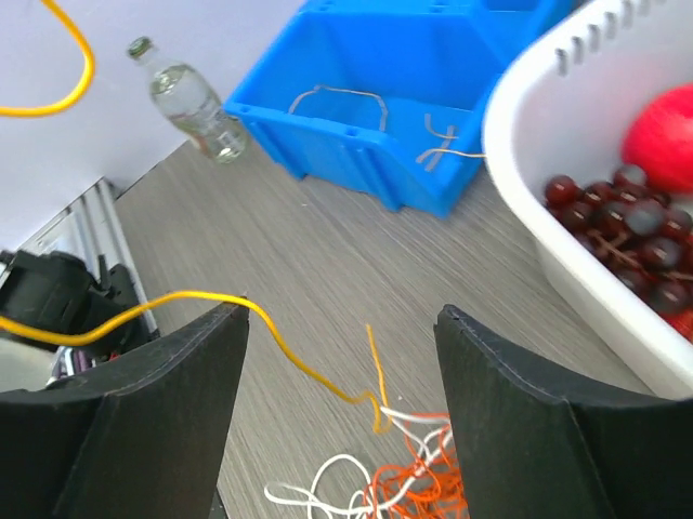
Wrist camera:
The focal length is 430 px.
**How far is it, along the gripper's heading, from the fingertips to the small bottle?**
0.36 metres ahead.

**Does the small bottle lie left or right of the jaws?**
Easy: left.

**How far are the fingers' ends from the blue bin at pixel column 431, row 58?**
Around 0.34 metres, I'd say.

